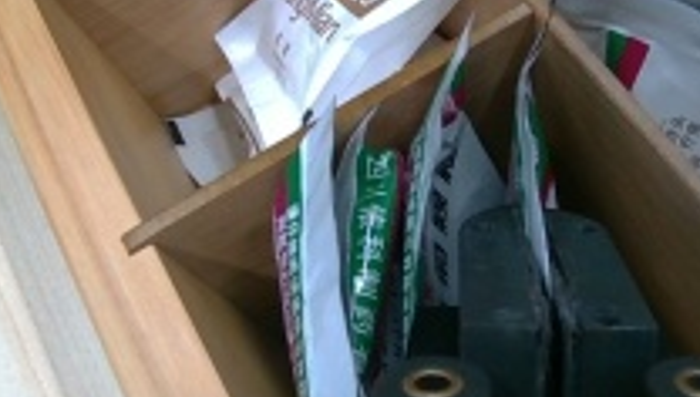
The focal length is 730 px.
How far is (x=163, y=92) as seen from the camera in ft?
0.61

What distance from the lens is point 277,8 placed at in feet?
0.54

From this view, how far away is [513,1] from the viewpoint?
11.6 centimetres

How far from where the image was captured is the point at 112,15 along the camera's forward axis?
0.16 meters

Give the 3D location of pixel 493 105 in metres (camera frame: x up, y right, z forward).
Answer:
(0.014, 0.022, 0.112)

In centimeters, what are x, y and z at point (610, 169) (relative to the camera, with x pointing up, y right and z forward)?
(0.5, 4.2, 11.3)

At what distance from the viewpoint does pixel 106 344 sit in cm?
10.4

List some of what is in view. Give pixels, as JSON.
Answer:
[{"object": "tea sachet", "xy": [530, 153]}]

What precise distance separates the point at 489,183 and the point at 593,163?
2.0 cm

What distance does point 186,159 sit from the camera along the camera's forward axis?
186 mm

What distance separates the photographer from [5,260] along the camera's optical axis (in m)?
0.20

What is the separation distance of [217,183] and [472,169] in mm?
37

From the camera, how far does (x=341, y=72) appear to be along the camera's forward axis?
0.440 ft

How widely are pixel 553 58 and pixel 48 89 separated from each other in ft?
0.26

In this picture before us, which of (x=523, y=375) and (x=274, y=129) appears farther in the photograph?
(x=274, y=129)

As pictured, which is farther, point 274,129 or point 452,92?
point 274,129

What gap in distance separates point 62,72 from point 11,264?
0.307 ft

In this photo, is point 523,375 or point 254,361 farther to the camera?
point 254,361
